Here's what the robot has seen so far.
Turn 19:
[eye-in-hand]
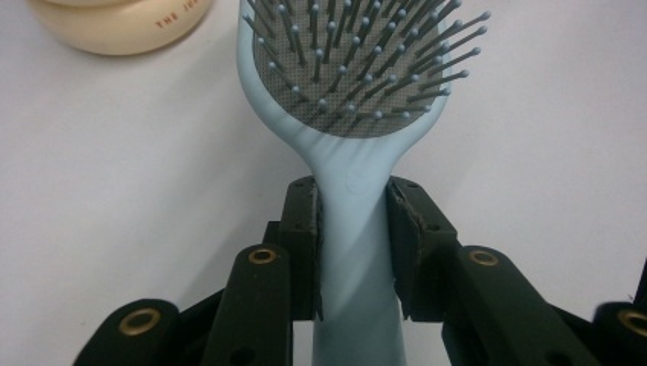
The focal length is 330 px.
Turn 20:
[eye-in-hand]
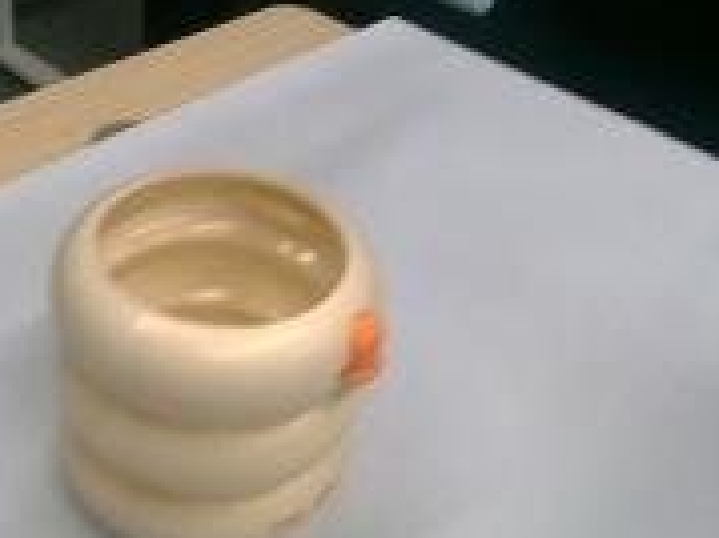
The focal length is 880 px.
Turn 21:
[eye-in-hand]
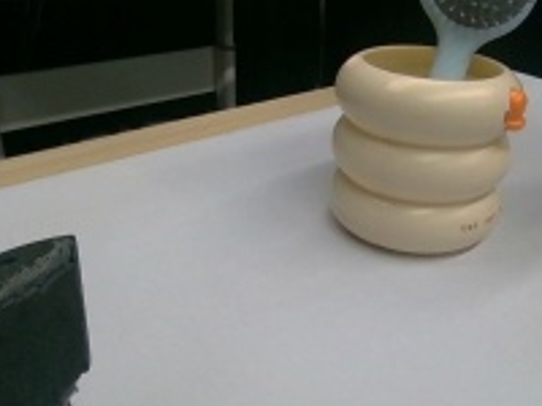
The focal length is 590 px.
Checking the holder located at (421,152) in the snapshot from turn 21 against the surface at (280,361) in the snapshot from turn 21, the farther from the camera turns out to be the holder located at (421,152) in the snapshot from turn 21.
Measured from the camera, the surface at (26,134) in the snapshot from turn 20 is 500 millimeters away.
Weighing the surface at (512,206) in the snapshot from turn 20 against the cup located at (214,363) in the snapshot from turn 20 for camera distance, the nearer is the cup located at (214,363) in the snapshot from turn 20.
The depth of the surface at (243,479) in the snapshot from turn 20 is 264 millimeters.
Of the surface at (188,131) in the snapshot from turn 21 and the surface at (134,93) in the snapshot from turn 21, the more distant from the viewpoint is the surface at (134,93) in the snapshot from turn 21.
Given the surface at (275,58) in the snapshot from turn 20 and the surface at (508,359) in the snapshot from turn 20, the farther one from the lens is the surface at (275,58) in the snapshot from turn 20.
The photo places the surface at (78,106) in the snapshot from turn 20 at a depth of 533 millimeters.
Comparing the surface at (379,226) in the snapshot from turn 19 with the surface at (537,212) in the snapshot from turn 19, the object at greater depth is the surface at (537,212) in the snapshot from turn 19.
